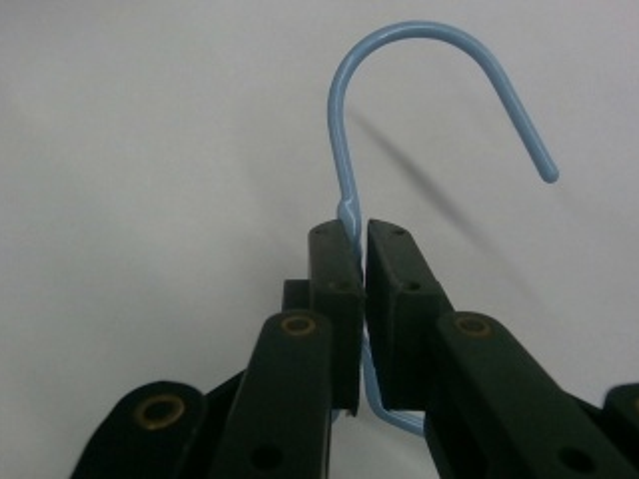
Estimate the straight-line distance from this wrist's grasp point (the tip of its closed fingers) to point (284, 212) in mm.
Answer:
48

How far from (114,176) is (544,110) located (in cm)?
16.3

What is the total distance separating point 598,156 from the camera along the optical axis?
16.4 centimetres

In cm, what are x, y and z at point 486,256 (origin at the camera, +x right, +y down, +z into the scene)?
(5.8, 0.6, 15.1)

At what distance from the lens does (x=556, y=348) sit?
0.469ft

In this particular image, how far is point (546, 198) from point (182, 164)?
0.433ft

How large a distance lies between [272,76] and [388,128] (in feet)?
0.16

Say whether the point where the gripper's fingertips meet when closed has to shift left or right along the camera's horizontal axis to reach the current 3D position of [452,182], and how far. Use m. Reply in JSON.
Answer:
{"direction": "right", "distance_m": 0.041}

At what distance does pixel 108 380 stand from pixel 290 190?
0.09m

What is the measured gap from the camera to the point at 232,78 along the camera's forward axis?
165 mm

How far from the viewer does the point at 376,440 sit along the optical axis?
0.13m

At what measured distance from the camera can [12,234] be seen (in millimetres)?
145

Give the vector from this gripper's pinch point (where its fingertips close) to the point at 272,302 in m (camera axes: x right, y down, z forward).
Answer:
(-0.023, 0.012, 0.031)

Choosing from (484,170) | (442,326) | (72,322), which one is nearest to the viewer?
(442,326)

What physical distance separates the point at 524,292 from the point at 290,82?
0.373 feet

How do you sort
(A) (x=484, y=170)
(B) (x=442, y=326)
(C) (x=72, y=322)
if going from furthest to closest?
(A) (x=484, y=170) > (C) (x=72, y=322) > (B) (x=442, y=326)

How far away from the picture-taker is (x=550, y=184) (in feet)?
0.52

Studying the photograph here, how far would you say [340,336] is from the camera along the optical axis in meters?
0.08

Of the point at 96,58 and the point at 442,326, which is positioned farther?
the point at 96,58

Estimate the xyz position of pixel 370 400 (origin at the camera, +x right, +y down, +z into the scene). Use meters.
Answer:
(0.016, 0.050, 0.135)

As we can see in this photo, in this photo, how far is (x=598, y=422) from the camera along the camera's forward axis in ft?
0.20

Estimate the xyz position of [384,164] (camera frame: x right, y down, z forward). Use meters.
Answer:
(0.024, -0.027, 0.159)

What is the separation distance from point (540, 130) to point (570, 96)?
2.1 cm

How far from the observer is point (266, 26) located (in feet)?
0.56

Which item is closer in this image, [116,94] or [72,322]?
[72,322]

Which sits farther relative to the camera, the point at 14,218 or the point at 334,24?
the point at 334,24

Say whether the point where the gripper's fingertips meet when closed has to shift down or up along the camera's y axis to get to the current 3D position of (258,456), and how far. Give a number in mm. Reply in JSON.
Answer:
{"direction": "down", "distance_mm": 16}
